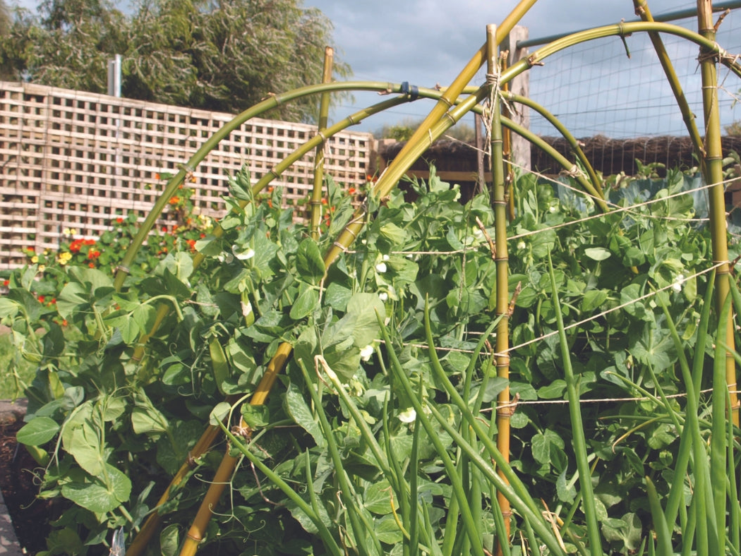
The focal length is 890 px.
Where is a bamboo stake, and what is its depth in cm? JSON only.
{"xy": [320, 149], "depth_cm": 328.6}
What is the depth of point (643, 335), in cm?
264.9
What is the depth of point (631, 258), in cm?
275.8
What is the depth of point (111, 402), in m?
2.555
